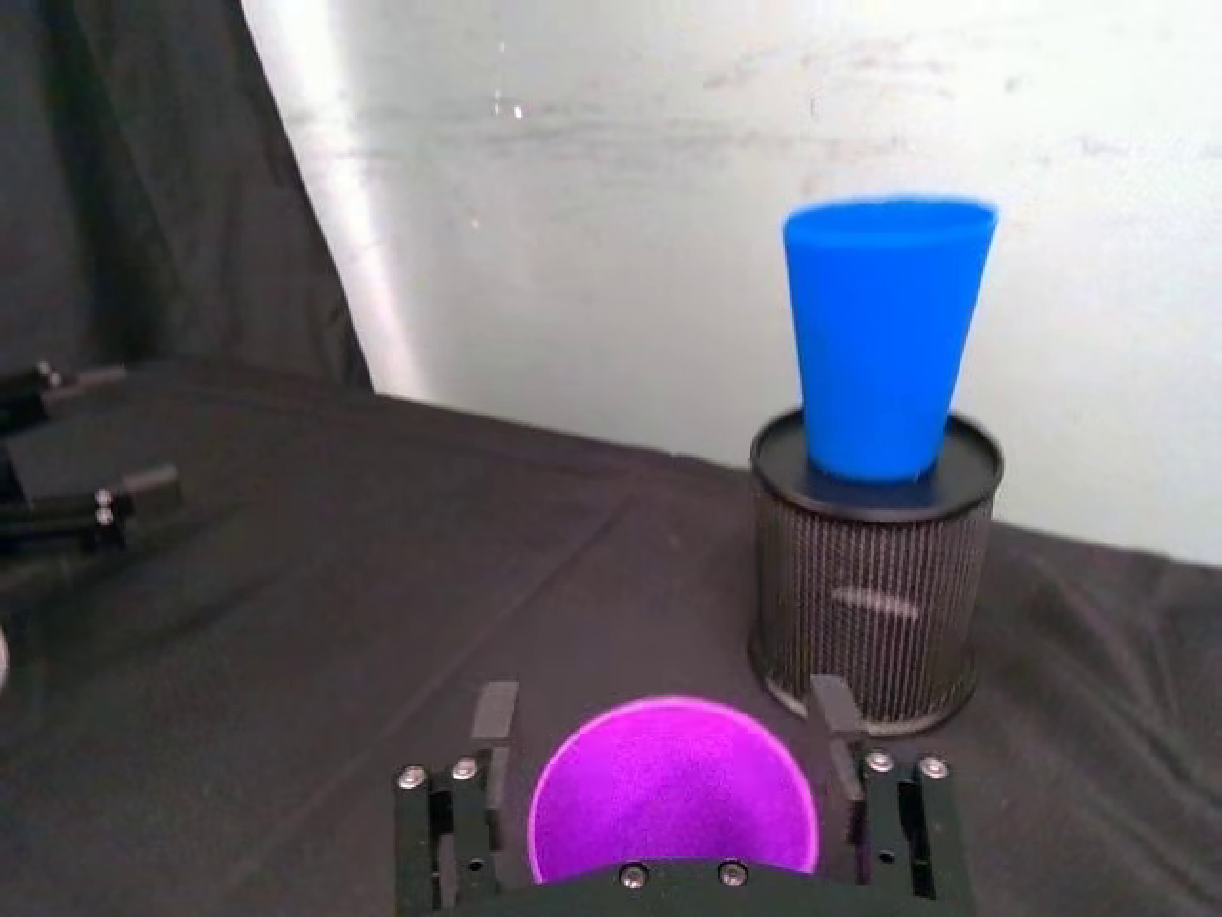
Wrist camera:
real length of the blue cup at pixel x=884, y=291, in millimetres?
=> I'd put the blue cup at pixel x=884, y=291 at 97 millimeters.
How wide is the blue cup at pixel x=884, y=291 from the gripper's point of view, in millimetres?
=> About 50 millimeters, judging by the image.
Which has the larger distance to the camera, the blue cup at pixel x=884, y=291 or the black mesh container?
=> I think the black mesh container.
